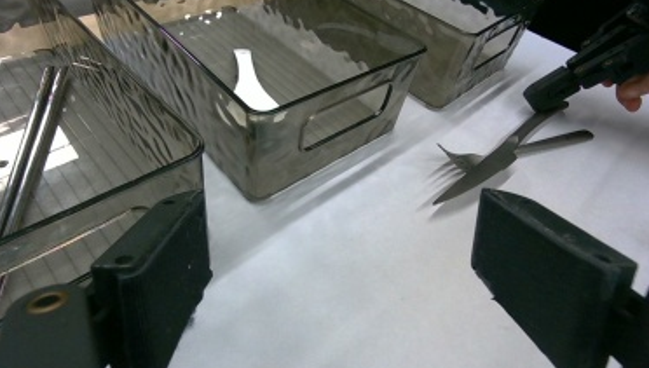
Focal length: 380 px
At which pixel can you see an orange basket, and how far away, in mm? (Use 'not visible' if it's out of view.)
not visible
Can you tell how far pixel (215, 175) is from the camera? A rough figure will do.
265 mm
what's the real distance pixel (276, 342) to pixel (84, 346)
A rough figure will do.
157 mm
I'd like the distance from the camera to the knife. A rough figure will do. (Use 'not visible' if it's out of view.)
299 mm
